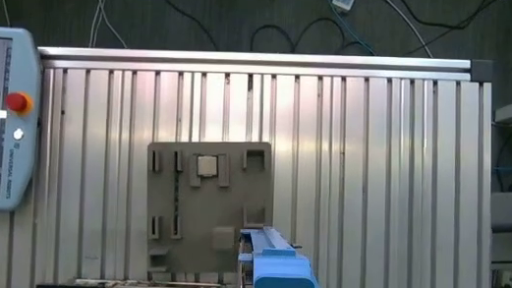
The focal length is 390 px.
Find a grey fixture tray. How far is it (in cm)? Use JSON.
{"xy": [209, 201], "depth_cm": 65.3}
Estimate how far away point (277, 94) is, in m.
0.67
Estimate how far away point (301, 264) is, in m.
0.12
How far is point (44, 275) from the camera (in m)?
0.66
